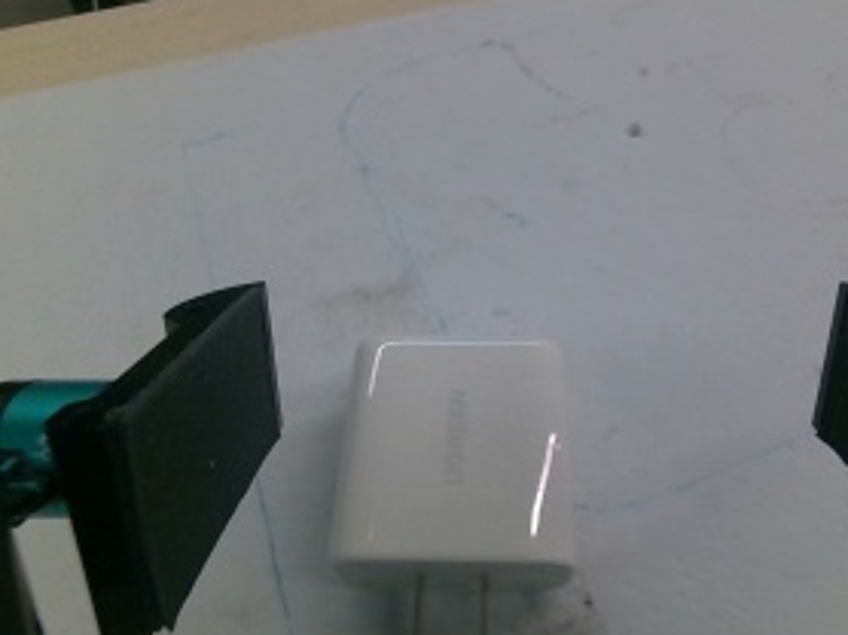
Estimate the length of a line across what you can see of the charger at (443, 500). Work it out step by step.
True size ~ 4.4 cm
Opposite edges: (337, 500), (568, 500)
Apparent size = 568 - 337 = 231 px
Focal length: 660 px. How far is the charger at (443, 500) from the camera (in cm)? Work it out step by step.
Distance from the camera = focal length * true size / apparent size = 660 * 4.4 / 231 = 12.6 cm
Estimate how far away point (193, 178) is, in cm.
21.0
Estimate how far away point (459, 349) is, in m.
0.145
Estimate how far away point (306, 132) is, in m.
0.223
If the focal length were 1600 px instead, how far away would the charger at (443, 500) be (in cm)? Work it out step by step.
Distance from the camera = focal length * true size / apparent size = 1600 * 4.4 / 231 = 30.5 cm
